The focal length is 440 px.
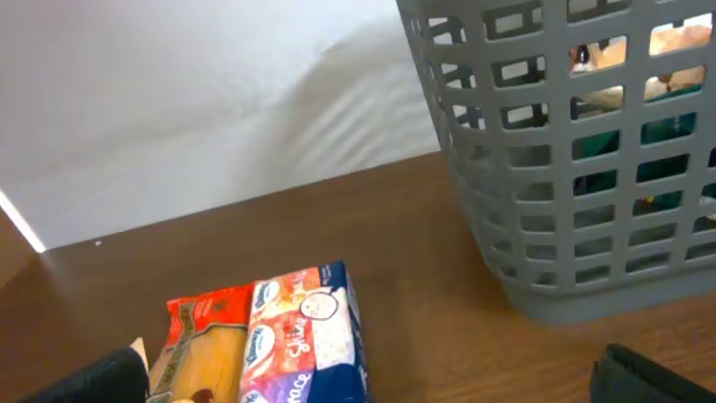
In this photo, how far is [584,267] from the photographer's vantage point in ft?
0.851

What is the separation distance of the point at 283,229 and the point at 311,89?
0.189m

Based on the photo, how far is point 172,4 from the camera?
1.780 ft

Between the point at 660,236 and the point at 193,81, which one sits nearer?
the point at 660,236

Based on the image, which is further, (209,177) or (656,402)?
(209,177)

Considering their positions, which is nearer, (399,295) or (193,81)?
(399,295)

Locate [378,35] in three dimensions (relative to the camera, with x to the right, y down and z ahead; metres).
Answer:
(0.027, -0.207, 0.552)

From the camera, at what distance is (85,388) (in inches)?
2.98

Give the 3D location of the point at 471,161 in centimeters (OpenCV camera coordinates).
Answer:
(6.6, -2.3, 25.2)

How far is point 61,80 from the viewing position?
587mm

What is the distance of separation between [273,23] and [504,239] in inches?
16.19

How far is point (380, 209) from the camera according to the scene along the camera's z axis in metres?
0.519

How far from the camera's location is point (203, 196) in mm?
659

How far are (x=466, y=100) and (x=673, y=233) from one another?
5.97 inches

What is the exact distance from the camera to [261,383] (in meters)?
0.262

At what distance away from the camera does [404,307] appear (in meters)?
0.361

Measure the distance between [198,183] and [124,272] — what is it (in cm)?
15.8
